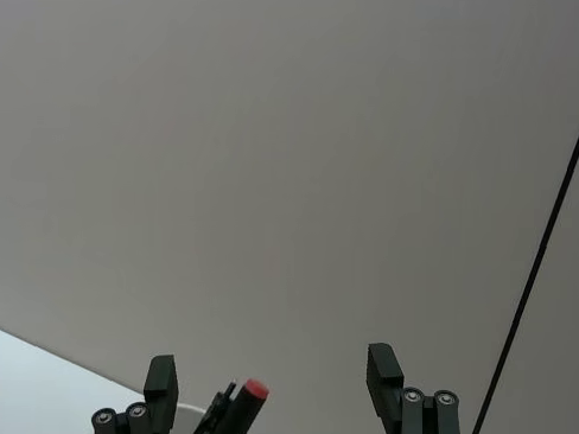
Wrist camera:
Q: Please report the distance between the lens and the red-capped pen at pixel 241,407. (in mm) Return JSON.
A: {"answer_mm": 239}
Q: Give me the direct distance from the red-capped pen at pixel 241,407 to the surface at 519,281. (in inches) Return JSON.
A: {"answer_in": 7.9}
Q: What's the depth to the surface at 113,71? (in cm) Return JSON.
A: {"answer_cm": 38.8}
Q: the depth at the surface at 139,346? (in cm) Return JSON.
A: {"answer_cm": 43.6}
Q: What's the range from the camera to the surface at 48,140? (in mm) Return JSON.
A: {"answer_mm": 424}
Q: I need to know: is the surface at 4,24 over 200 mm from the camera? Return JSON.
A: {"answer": true}
